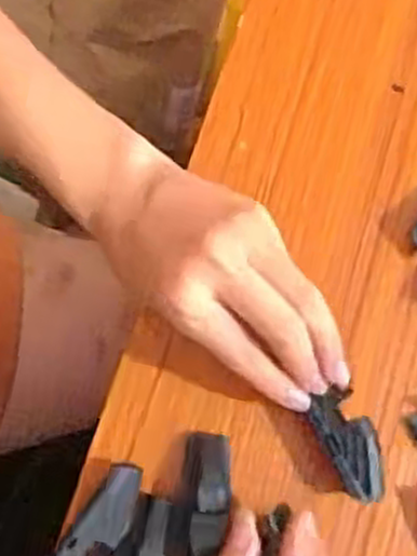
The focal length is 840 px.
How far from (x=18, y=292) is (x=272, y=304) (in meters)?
0.28

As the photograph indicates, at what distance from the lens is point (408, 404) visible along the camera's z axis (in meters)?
0.40

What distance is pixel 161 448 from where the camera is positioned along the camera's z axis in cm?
38.7

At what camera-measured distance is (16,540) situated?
2.125 ft

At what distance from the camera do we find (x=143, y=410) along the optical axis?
0.39m

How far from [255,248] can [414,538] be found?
0.501 feet

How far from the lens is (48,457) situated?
66.4 cm

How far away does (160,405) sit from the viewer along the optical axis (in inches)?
15.51

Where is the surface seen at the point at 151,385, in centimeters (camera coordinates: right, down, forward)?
(-2.7, 5.0, 39.7)

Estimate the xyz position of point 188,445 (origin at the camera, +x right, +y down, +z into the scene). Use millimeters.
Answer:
(-9, 75, 387)

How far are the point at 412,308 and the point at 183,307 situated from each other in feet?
0.43

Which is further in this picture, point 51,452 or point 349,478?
point 51,452

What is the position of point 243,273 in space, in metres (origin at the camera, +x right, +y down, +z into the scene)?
(0.014, -0.002, 0.336)

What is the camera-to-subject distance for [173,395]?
15.56 inches

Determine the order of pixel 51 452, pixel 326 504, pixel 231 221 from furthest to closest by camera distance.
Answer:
1. pixel 51 452
2. pixel 326 504
3. pixel 231 221

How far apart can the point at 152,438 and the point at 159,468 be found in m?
0.01

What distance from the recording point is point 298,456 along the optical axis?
390 mm

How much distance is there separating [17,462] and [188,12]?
0.42m

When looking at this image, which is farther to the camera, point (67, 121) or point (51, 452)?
point (51, 452)

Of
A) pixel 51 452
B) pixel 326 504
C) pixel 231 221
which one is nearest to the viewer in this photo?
pixel 231 221

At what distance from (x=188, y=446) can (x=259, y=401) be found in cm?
3.9

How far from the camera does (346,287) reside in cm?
41.1
